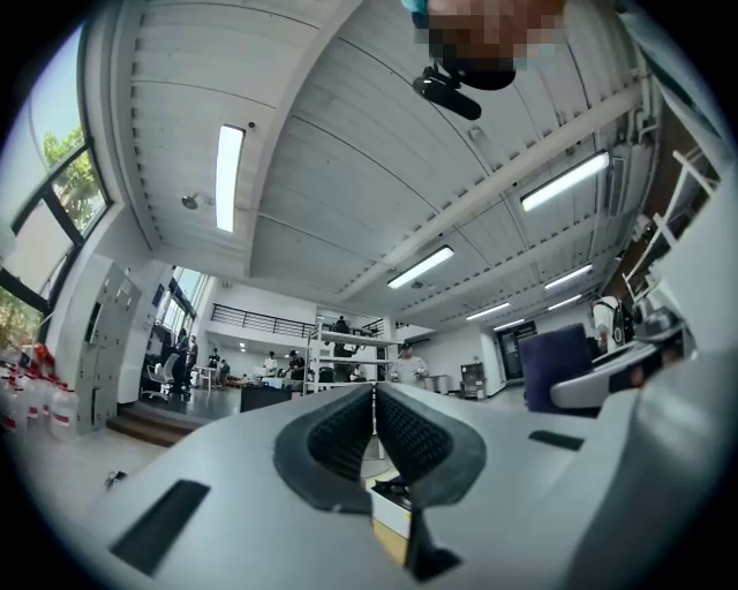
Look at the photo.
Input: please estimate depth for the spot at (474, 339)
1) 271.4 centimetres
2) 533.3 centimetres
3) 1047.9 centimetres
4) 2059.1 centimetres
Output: 2
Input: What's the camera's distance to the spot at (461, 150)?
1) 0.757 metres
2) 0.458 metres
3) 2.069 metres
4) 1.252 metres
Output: 4
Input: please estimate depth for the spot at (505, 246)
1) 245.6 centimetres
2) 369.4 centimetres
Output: 1
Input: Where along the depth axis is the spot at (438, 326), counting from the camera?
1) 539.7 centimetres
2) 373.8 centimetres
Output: 1
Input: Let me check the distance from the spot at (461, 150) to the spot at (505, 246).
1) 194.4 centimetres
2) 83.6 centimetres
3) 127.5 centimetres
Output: 1
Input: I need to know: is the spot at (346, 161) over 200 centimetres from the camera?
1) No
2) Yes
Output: 1
